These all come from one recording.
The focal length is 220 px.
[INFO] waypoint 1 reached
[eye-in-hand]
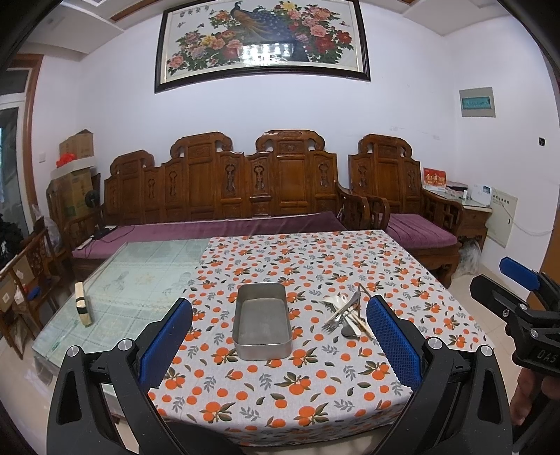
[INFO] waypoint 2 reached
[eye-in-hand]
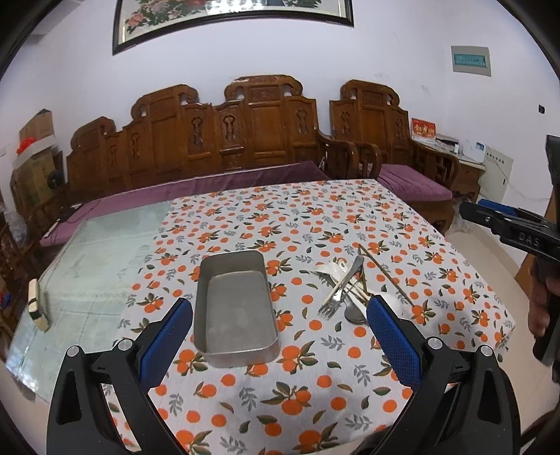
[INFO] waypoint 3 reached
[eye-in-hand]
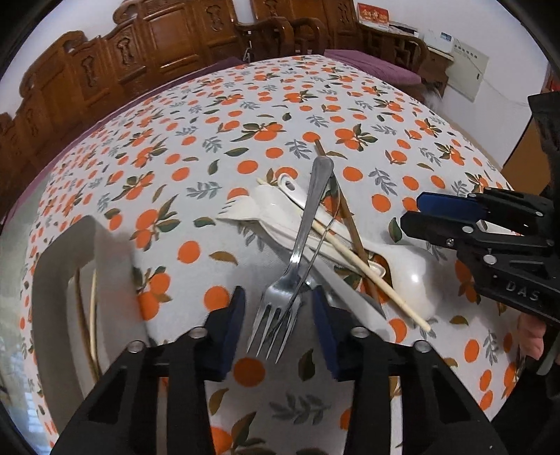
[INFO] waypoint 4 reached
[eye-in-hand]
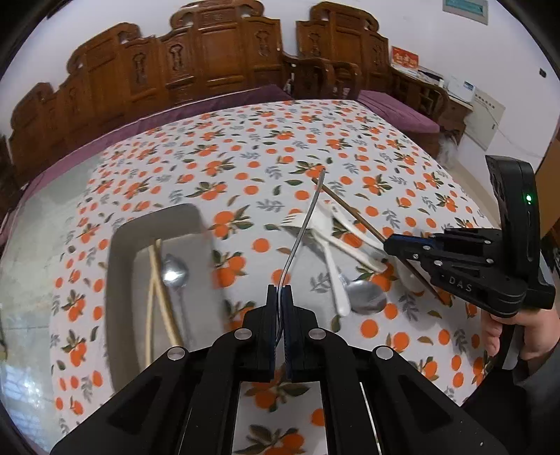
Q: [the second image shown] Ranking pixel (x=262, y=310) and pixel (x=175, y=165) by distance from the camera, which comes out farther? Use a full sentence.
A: Of pixel (x=262, y=310) and pixel (x=175, y=165), the more distant from the viewpoint is pixel (x=175, y=165).
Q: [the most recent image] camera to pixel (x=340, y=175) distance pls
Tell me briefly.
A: The depth of pixel (x=340, y=175) is 1 foot.
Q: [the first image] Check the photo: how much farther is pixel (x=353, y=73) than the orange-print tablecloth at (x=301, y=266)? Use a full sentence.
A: The camera's distance to pixel (x=353, y=73) is greater than its distance to the orange-print tablecloth at (x=301, y=266) by 2 feet.
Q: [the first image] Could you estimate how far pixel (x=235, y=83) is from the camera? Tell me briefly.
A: The z-distance from the camera to pixel (x=235, y=83) is 5 feet.
